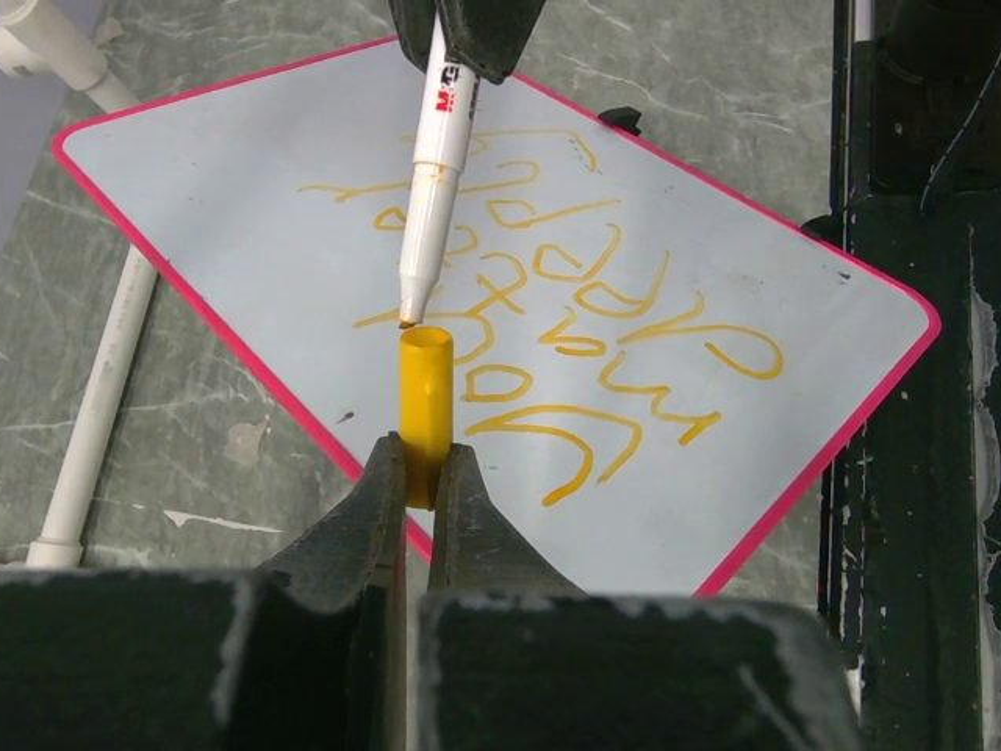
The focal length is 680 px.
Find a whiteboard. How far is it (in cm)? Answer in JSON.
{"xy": [682, 344], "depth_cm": 31.6}
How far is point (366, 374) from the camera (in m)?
0.287
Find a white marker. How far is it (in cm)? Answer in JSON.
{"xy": [452, 82], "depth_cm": 12.0}
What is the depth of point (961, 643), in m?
0.331
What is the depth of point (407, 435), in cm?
14.0
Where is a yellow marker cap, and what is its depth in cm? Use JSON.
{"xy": [424, 340], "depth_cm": 13.3}
